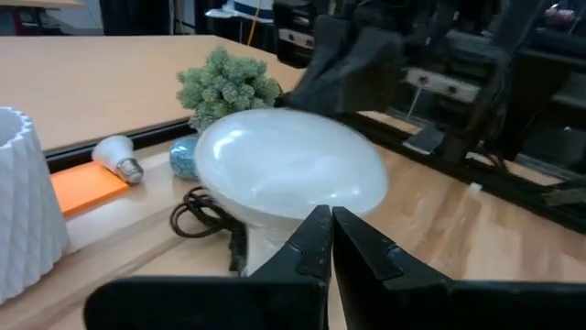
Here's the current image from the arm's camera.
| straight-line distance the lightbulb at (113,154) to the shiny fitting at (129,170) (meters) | 0.029 |
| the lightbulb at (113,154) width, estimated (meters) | 0.063 |
